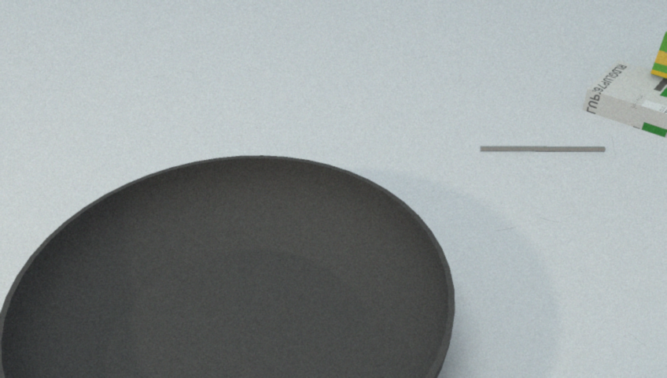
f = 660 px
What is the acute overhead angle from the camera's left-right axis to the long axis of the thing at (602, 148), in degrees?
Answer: 2 degrees
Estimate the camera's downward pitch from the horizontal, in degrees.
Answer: 38 degrees
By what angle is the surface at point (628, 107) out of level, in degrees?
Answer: 90 degrees
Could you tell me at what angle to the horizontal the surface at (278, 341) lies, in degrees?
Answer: 0 degrees
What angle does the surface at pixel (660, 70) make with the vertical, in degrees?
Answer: 13 degrees
